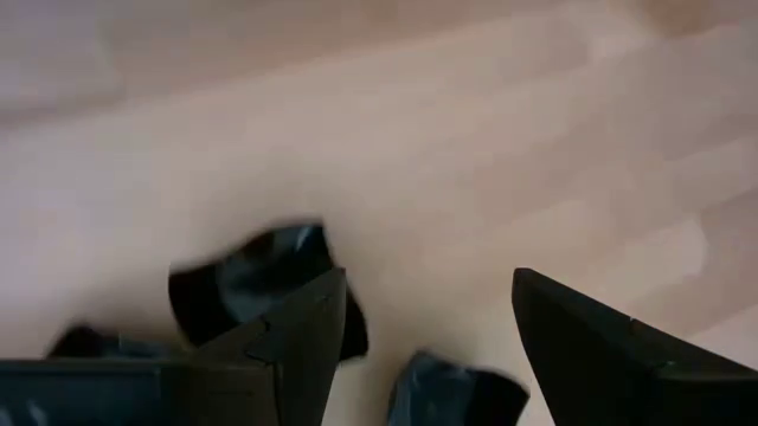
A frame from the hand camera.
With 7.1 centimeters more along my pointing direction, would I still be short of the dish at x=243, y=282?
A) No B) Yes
B)

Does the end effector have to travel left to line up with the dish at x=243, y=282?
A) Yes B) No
A)

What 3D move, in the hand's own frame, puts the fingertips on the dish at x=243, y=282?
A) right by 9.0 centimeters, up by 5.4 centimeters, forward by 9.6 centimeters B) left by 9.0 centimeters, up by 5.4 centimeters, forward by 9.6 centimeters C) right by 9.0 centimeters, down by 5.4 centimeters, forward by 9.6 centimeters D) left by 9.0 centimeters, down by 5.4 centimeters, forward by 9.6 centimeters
D)

